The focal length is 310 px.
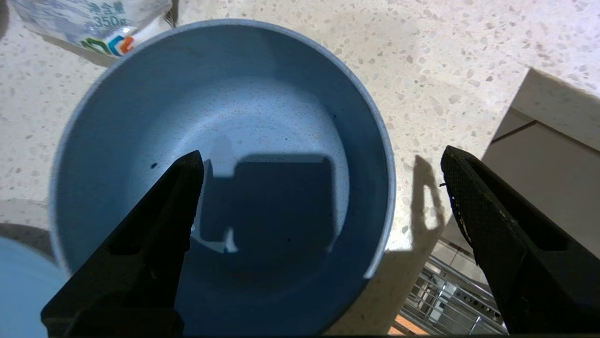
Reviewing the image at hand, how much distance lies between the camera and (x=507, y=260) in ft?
0.257

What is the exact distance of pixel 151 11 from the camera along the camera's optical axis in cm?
14.7

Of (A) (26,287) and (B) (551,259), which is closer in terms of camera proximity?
(B) (551,259)

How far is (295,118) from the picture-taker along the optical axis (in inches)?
6.09

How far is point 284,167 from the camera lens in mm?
155

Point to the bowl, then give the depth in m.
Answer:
(221,173), 0.159 m

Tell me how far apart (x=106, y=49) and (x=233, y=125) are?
6.9cm

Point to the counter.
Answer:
(470, 49)

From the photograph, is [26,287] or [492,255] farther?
[26,287]

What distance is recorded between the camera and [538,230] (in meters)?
0.079

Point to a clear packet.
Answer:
[94,20]

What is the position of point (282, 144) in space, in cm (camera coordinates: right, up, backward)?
(-0.9, 1.2, -15.7)

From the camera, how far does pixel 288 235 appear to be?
5.90 inches

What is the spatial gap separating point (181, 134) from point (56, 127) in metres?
0.086

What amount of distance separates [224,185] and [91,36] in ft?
0.307

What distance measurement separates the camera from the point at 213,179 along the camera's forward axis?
0.520ft

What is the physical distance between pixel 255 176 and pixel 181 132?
0.042m

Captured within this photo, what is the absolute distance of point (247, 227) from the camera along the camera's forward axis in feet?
0.503

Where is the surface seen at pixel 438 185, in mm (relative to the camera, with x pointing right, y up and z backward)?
(66, -8, -148)

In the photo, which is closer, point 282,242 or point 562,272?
point 562,272
